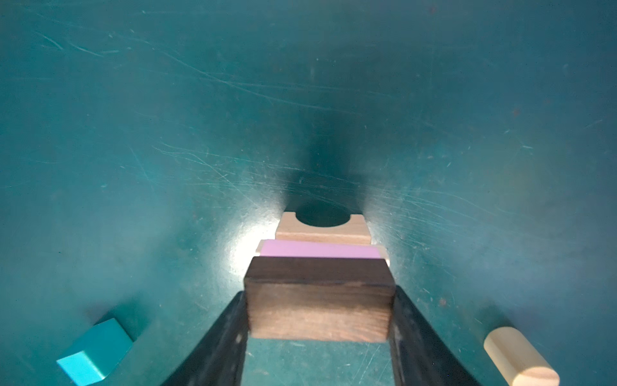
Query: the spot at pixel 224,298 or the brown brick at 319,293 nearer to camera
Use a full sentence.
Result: In this photo, of the spot at pixel 224,298 and the brown brick at 319,293, the one closer to the camera is the brown brick at 319,293.
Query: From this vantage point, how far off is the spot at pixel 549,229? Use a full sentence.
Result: The distance from the camera to the spot at pixel 549,229 is 15.3 cm.
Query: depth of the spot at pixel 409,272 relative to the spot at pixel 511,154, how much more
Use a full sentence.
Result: Relative to the spot at pixel 511,154, the spot at pixel 409,272 is further back by 2.8 cm.
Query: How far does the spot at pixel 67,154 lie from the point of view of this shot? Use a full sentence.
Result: Relative to the camera, the spot at pixel 67,154 sits at a depth of 16.0 cm.
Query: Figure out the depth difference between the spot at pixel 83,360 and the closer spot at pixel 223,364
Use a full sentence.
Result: The camera's distance to the spot at pixel 83,360 is greater than its distance to the spot at pixel 223,364 by 10.3 cm.
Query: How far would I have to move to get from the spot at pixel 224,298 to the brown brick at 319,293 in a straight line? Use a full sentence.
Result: The direct distance between the spot at pixel 224,298 and the brown brick at 319,293 works out to 14.1 cm.
